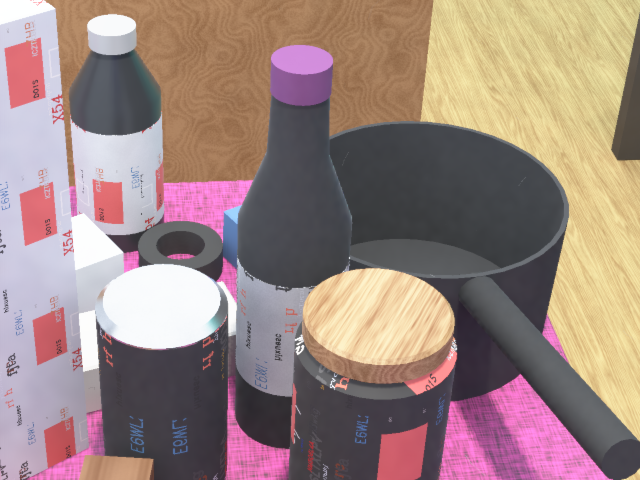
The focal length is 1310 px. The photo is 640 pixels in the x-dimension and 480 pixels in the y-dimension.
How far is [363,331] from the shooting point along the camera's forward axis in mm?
603

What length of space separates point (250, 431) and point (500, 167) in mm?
246

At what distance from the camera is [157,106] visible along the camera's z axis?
0.839 m

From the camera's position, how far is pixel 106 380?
2.143ft

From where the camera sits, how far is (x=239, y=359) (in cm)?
72.3

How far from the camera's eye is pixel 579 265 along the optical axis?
7.586 ft

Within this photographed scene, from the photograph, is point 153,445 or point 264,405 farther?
point 264,405

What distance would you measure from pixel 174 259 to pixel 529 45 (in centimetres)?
227.6

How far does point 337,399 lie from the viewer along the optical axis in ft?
1.973

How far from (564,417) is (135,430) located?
213mm

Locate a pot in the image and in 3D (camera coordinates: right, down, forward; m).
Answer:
(467, 227), at (0.100, -0.008, 0.886)

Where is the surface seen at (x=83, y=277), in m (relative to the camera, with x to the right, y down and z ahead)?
(-0.143, 0.023, 0.789)

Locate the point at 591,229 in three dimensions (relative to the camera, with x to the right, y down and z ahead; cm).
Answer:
(50.0, -1.9, 240.5)

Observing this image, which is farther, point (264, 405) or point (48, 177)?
point (264, 405)

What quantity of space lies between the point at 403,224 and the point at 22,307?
0.326 metres

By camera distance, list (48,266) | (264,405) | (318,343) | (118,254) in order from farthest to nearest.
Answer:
(118,254), (264,405), (48,266), (318,343)

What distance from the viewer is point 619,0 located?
10.574ft

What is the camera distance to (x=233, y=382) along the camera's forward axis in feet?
2.565
